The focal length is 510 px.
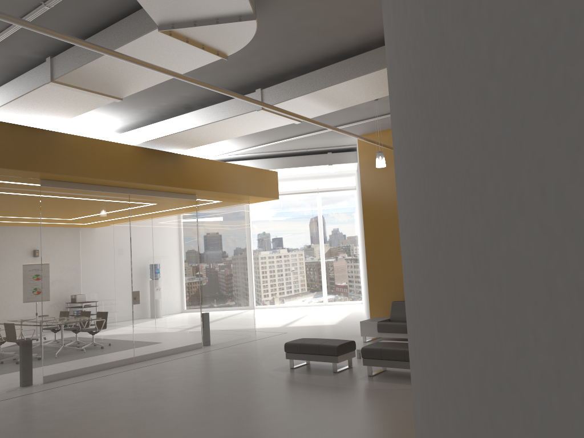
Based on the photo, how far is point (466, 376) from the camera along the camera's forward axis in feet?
5.28

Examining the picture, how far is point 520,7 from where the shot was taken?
922 millimetres

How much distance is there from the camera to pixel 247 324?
11.9 meters

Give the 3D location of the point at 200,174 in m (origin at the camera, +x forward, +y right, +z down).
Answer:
(10.53, -1.91, -0.93)

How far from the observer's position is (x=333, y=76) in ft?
22.6

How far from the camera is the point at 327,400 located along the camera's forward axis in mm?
6067

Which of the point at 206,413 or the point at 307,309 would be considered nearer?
the point at 206,413

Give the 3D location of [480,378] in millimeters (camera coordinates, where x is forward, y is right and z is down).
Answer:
(1424, 531, 450)

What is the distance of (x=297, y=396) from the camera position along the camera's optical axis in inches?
249

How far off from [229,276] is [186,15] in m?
7.50

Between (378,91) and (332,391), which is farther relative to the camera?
(378,91)

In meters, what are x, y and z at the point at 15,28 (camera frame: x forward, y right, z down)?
(5.68, -3.11, -2.14)

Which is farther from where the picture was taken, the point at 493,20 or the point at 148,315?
the point at 148,315

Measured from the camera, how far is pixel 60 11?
543cm

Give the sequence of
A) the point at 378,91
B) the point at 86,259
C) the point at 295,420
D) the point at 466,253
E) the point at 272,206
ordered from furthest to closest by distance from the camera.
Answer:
1. the point at 272,206
2. the point at 86,259
3. the point at 378,91
4. the point at 295,420
5. the point at 466,253

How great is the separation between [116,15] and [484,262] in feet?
18.0

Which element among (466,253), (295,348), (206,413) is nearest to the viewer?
(466,253)

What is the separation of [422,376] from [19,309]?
23.4 ft

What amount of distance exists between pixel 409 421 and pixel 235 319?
697cm

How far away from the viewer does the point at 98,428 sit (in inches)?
217

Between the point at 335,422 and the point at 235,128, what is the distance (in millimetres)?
5192

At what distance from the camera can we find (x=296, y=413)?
5610 mm

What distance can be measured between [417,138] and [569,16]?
5.17ft
